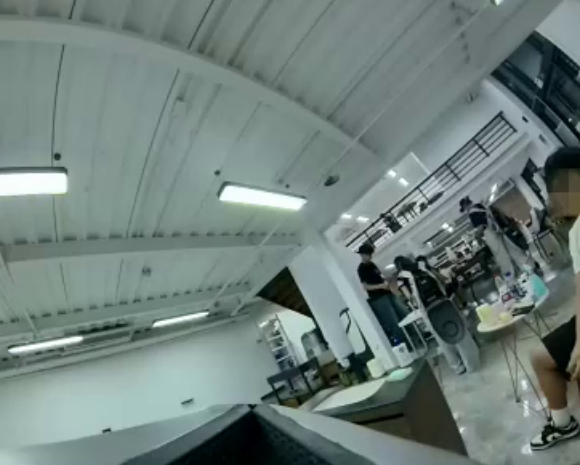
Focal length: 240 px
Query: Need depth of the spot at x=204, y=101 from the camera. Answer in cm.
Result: 171.8 cm
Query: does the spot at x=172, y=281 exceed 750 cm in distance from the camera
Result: No
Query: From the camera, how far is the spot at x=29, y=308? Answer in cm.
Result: 202.0 cm
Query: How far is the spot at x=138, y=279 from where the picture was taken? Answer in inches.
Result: 118.7 in
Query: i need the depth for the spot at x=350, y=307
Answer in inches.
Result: 141.6 in
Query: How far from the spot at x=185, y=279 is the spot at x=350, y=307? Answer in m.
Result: 2.732 m
